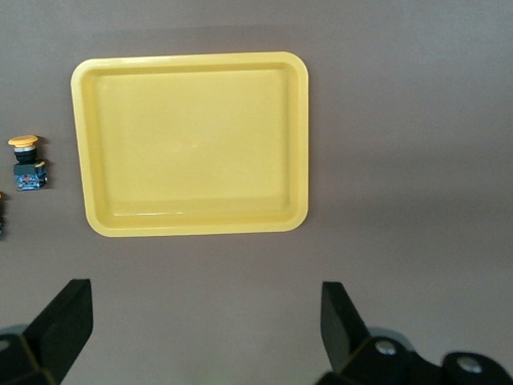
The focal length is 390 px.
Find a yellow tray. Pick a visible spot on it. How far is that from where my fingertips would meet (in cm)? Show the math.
Where the fingertips would meet: at (211, 290), depth ≈ 16.4 cm
Yellow tray: at (193, 142), depth ≈ 59.1 cm
Forward = object depth - fingertip depth = 59.1 - 16.4 = 42.7 cm
Right of the fingertips ≈ -5.6 cm
Down from the fingertips ≈ -6.9 cm
Distance = sqrt(forward^2 + right^2 + down^2) = sqrt(42.7^2 + (-5.6)^2 + (-6.9)^2) = 43.6 cm
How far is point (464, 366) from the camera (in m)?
0.10
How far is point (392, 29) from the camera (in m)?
0.56
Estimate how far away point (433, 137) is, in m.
0.59
